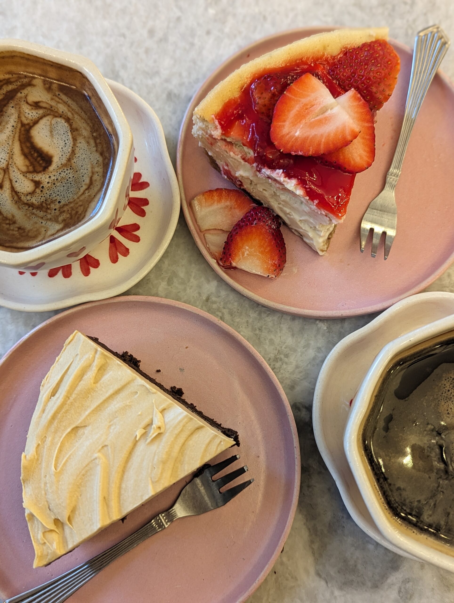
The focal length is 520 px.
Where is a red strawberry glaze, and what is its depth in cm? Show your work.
Pixel: (266, 152)
Opposite edges: (249, 84), (342, 216)
Apparent span = sqrt((342 - 249)^2 + (216 - 84)^2) = 161 px
Real span: about 9.2 cm
Depth = focal length * real span / apparent span = 520 * 9.2 / 161 = 29.7 cm
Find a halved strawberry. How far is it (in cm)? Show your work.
Pixel: (310, 120)
Opposite edges: (276, 103), (351, 140)
Apparent span = sqrt((351 - 276)^2 + (140 - 103)^2) = 84 px
Real span: about 4.6 cm
Depth = focal length * real span / apparent span = 520 * 4.6 / 84 = 28.5 cm
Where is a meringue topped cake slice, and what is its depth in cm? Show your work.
Pixel: (104, 445)
Opposite edges: (30, 533), (160, 385)
Apparent span = sqrt((160 - 30)^2 + (533 - 385)^2) = 197 px
Real span: about 10.8 cm
Depth = focal length * real span / apparent span = 520 * 10.8 / 197 = 28.5 cm
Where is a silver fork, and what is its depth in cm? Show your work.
Pixel: (416, 94)
Opposite edges: (372, 257), (436, 25)
Apparent span = sqrt((436 - 372)^2 + (257 - 25)^2) = 241 px
Real span: about 15.0 cm
Depth = focal length * real span / apparent span = 520 * 15.0 / 241 = 32.4 cm
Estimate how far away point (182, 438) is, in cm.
28.7
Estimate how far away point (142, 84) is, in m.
0.355
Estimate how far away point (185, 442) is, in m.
0.287
